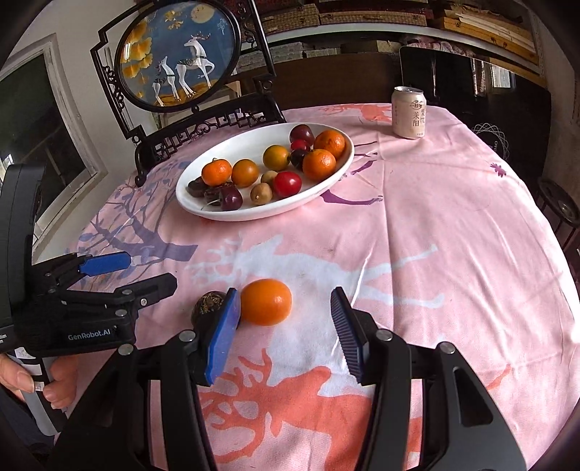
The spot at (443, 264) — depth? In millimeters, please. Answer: Close to 158 millimeters.
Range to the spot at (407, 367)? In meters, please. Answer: Its depth is about 0.056 meters.
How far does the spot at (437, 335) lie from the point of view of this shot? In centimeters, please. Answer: Somewhere near 12.1 centimeters.
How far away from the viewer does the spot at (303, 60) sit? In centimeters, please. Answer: Maybe 85.8 centimeters.
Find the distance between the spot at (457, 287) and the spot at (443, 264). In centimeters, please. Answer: About 2.6 centimeters.
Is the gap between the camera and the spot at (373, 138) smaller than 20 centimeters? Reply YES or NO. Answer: NO
